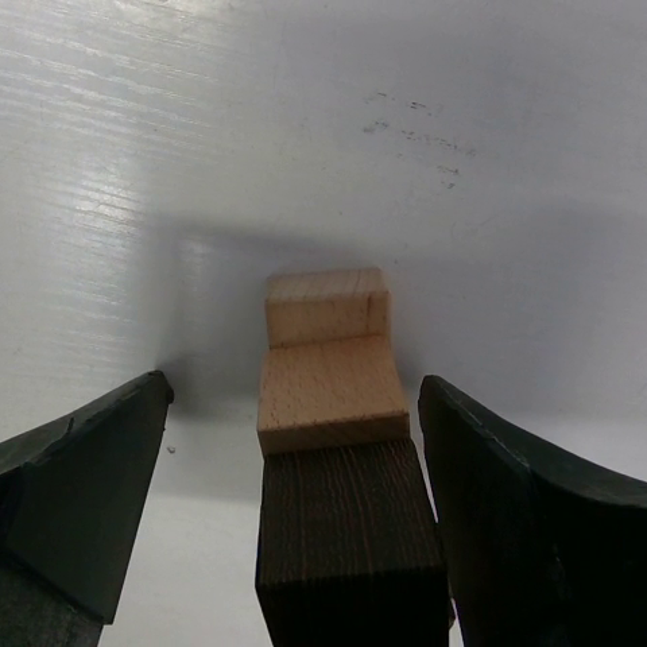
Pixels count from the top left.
The left/right gap between the gripper fingers and the tan blocks at (329, 396) measures 1 cm right.
The separation between the fingertips and the dark block at (347, 533) measures 7 cm.
